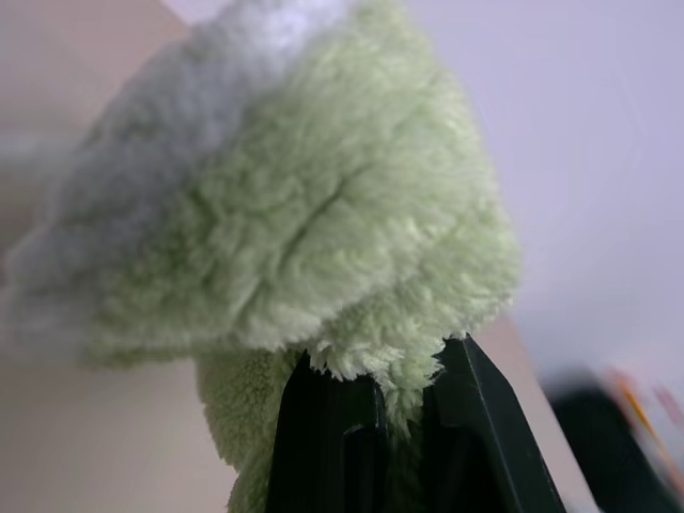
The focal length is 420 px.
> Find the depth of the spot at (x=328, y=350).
Estimated at 0.063m.
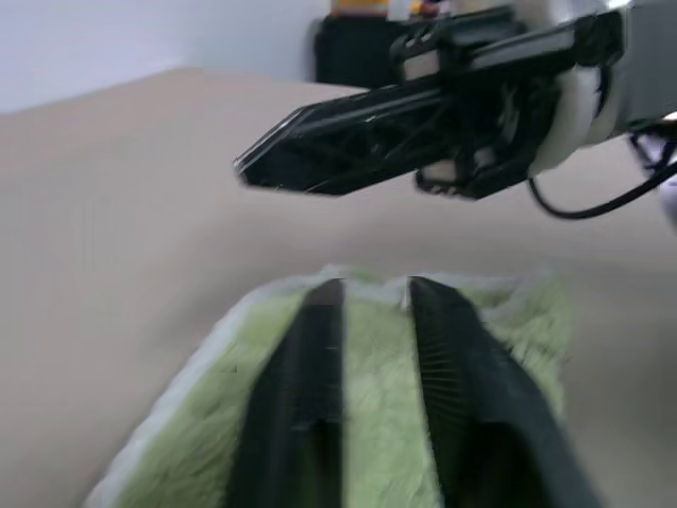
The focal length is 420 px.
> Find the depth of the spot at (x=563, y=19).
Estimated at 0.133m.
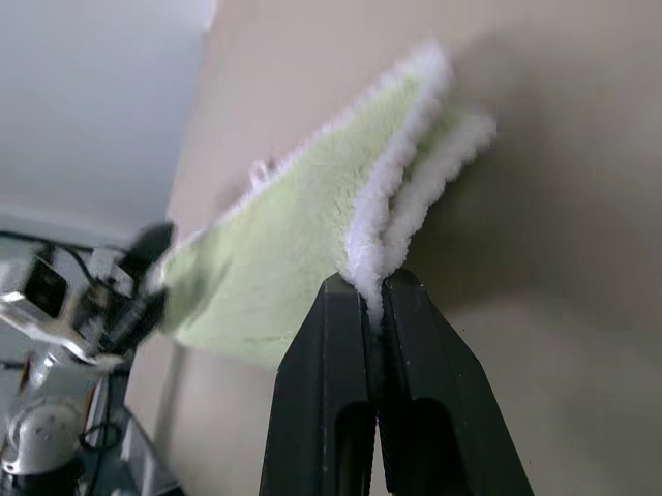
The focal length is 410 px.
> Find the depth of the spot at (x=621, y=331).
Estimated at 0.085m.
